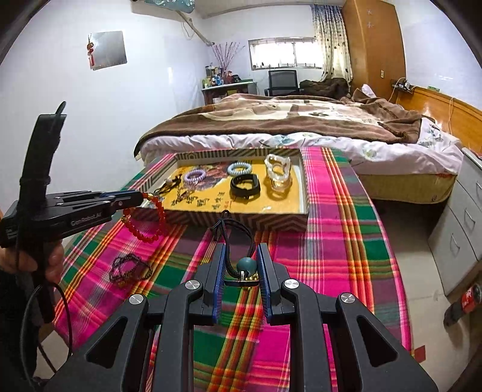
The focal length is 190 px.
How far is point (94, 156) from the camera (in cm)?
110.5
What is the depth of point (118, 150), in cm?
132.2
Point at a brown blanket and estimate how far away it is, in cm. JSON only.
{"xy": [364, 117], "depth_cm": 102.7}
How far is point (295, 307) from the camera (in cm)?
6.2
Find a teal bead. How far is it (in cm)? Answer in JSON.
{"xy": [246, 264], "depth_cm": 11.5}
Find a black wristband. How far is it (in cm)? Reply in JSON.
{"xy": [240, 192], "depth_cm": 32.1}
